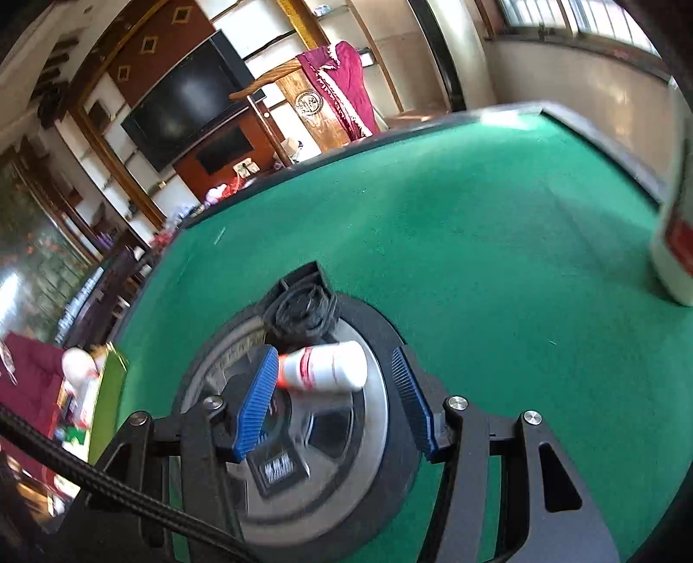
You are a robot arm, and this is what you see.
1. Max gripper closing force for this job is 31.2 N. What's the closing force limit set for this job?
31.2 N
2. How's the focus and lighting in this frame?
Indoor light, somewhat soft, bright by the window
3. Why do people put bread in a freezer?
Freezing slows mould and staling, so the bread keeps longer.
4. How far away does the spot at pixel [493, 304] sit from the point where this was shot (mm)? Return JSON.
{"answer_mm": 147}
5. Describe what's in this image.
A gripper with blue pads is over a small white and orange cylindrical item on a round grey and black platter, on a green table in a room with a TV and a wooden chair.
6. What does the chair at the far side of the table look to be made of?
Wood
